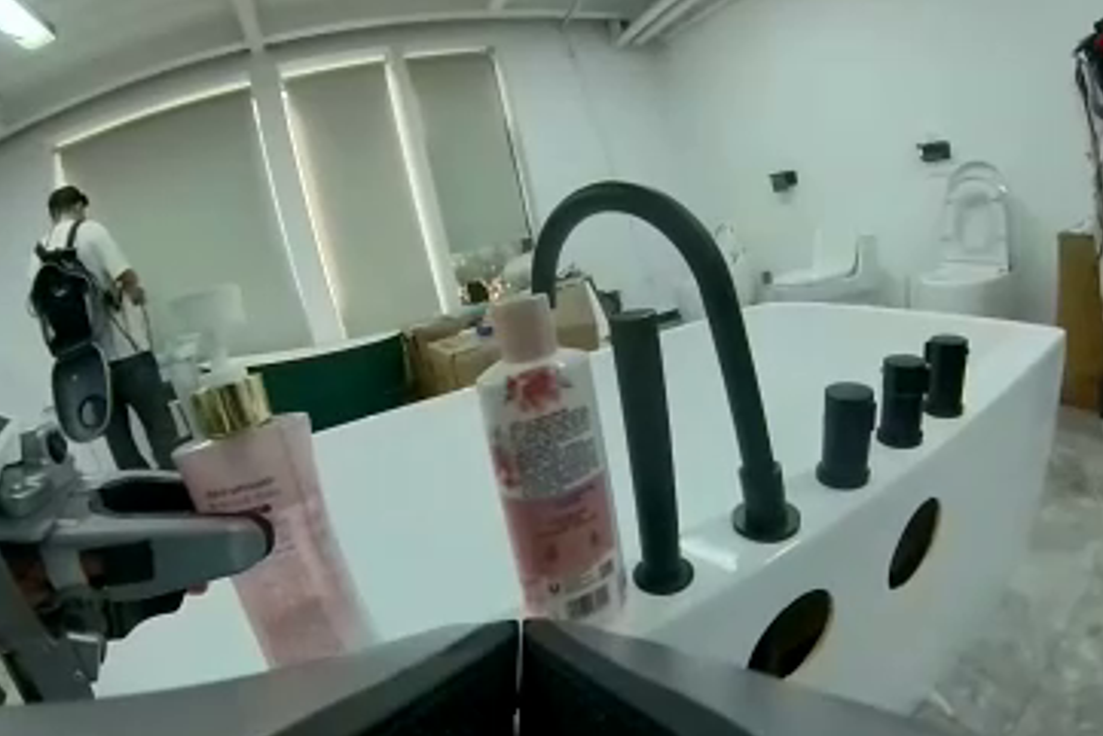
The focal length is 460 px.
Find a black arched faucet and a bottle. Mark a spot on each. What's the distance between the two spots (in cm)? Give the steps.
Black arched faucet: at (765, 517), depth: about 31.4 cm
Bottle: at (542, 413), depth: about 23.1 cm
Difference across the image: about 18.7 cm
Depth difference = 31.4 - 23.1 = 8.3 cm
Total distance = sqrt(difference across the image^2 + depth difference^2) = sqrt(18.7^2 + 8.3^2) = 20.5 cm
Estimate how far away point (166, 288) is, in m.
2.70
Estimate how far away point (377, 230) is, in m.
3.13
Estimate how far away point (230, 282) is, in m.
2.85
